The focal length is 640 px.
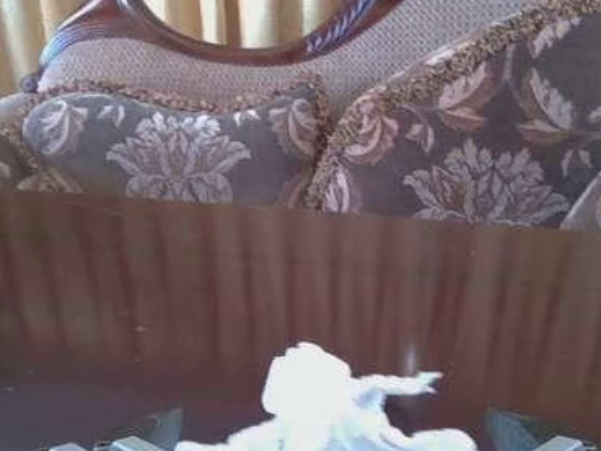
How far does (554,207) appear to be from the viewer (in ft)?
3.92

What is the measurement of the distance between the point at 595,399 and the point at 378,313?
100 millimetres

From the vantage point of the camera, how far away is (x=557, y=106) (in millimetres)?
1179

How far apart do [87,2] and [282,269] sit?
149.7 cm

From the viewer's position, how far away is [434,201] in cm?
124.8

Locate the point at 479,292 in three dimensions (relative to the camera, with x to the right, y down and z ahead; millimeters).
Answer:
(89, 33, 314)

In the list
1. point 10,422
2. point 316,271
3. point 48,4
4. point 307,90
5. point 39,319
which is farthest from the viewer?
point 48,4

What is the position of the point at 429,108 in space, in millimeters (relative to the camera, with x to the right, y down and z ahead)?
(249, -225, 1251)

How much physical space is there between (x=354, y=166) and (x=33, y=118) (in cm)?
73.1

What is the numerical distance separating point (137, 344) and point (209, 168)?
3.678 feet

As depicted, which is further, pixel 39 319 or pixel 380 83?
pixel 380 83

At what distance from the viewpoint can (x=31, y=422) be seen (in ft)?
0.77

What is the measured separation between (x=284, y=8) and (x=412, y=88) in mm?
901

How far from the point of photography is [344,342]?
275 millimetres

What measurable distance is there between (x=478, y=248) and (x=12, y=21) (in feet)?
7.53

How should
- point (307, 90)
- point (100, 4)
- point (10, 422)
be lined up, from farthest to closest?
point (100, 4), point (307, 90), point (10, 422)

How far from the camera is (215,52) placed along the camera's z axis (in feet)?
5.19

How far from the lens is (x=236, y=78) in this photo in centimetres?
152.3

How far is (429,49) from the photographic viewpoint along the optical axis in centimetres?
140.4

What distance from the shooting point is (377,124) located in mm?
1276

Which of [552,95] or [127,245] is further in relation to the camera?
[552,95]

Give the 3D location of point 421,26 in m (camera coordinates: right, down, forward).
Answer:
(0.263, -0.432, 1.422)

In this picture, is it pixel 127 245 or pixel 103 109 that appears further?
pixel 103 109
